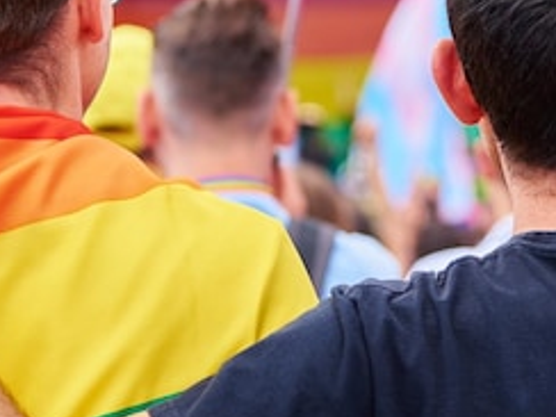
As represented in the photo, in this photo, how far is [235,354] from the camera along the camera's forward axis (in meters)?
1.75

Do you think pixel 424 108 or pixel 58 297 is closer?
pixel 58 297

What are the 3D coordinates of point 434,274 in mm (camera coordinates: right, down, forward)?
(163, 69, 1729)

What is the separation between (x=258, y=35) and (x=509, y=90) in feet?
7.27

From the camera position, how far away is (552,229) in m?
1.73

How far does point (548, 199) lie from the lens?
5.72ft

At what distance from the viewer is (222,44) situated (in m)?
3.84

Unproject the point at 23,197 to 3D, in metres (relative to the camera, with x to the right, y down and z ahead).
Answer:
(-0.28, -0.01, 1.83)

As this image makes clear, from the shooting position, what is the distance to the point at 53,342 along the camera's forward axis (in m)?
1.76

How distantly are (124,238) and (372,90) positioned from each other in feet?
24.9

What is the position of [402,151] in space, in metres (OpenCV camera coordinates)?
(0.69, -0.32, 9.23)

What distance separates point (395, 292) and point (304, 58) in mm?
18153

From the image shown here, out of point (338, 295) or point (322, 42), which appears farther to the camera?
point (322, 42)

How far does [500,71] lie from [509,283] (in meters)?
0.22

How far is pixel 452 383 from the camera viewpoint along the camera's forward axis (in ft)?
5.35

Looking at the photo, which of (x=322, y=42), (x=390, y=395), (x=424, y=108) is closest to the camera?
(x=390, y=395)

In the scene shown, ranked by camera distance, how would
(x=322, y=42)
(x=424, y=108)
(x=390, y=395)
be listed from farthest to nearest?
(x=322, y=42), (x=424, y=108), (x=390, y=395)

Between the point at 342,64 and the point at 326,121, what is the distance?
1.40m

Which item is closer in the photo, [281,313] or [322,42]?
[281,313]

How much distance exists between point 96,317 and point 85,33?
0.38 metres

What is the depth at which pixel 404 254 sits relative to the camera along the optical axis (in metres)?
6.50

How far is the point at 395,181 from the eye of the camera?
9.51 metres

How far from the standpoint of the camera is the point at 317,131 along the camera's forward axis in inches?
539
